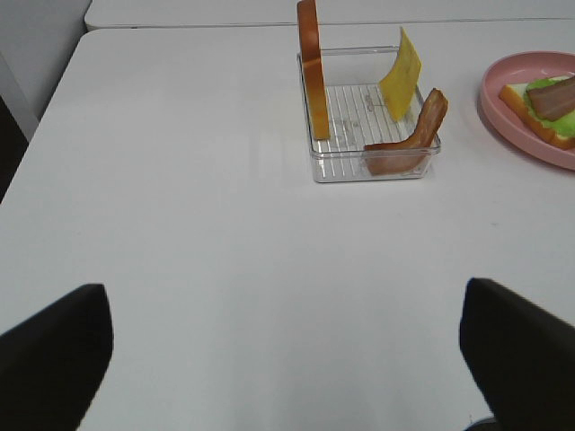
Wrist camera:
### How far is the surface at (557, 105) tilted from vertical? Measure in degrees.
81

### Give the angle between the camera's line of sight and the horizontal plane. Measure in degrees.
52

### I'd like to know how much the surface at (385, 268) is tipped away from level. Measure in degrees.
0

